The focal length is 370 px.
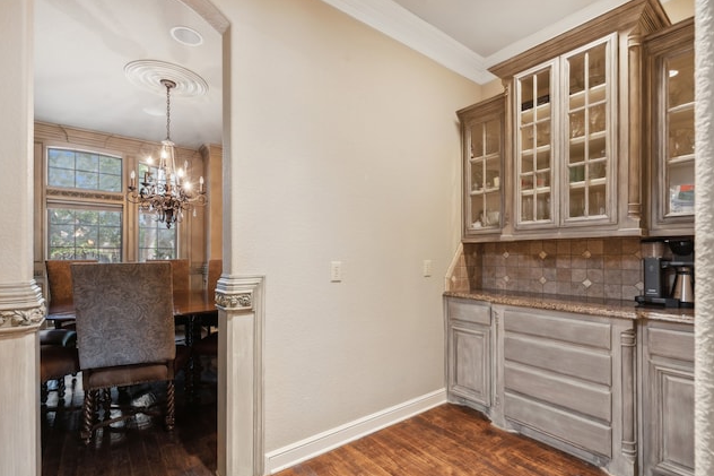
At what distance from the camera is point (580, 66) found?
2421 millimetres

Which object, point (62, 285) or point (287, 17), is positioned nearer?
point (287, 17)

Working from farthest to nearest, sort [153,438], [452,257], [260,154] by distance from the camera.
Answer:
[452,257], [153,438], [260,154]

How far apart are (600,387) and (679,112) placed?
1.64 metres

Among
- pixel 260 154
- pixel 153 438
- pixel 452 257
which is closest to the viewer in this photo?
pixel 260 154

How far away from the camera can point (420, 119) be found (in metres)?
2.93

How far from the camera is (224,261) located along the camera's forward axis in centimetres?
203

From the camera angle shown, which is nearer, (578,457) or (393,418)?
(578,457)

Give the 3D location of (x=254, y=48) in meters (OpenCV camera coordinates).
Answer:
(-0.57, -1.06, 2.04)

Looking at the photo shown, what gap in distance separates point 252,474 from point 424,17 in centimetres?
321

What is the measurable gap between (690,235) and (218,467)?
2.98 m

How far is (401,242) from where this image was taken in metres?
2.77

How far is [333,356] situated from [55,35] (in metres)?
3.24

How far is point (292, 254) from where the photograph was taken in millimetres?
2200

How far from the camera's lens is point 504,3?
8.52 ft

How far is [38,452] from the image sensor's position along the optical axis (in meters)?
1.53

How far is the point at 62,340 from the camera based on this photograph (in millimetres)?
3045

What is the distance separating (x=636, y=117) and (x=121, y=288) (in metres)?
3.34

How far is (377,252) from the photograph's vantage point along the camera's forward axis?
2626 millimetres

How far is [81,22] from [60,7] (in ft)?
0.56

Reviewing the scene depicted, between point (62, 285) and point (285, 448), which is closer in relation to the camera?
point (285, 448)

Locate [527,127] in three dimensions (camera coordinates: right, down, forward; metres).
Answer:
(1.25, -0.81, 2.70)

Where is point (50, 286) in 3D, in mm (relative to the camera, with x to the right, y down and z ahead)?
(-2981, 472, 3558)
